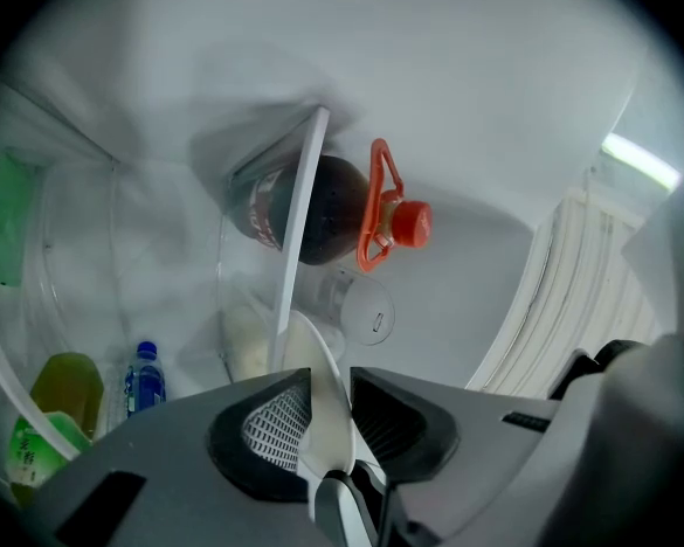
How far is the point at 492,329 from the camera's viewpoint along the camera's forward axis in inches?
7.41

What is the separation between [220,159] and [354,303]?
1.022 feet

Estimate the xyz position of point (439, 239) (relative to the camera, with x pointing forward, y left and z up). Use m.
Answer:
(0.236, -0.140, 0.051)

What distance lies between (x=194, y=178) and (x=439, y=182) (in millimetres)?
363

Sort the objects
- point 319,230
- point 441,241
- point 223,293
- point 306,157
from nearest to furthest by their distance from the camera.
1. point 306,157
2. point 319,230
3. point 441,241
4. point 223,293

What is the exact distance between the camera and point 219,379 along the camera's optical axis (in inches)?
11.26

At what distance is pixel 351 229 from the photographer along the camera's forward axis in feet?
0.426

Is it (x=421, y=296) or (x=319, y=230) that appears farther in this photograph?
(x=421, y=296)

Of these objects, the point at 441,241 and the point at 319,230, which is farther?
the point at 441,241

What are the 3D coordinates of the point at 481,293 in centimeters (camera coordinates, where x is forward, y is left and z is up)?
(20.0, -18.5, -2.5)

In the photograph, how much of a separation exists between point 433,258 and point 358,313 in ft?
0.517

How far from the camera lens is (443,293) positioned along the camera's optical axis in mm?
233

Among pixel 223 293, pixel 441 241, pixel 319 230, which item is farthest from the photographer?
pixel 223 293

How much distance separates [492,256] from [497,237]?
0.98 inches

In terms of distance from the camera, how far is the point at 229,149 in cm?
15.4

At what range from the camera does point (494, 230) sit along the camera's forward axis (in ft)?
0.613

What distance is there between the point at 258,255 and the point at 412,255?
300 millimetres

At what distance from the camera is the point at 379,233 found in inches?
4.34

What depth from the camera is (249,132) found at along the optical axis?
12.0 centimetres

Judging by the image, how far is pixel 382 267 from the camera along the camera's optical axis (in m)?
0.298

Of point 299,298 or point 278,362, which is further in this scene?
point 299,298

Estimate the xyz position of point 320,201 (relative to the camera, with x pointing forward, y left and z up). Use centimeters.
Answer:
(12.2, 1.5, 5.2)

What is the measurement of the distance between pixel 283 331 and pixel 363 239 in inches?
3.41
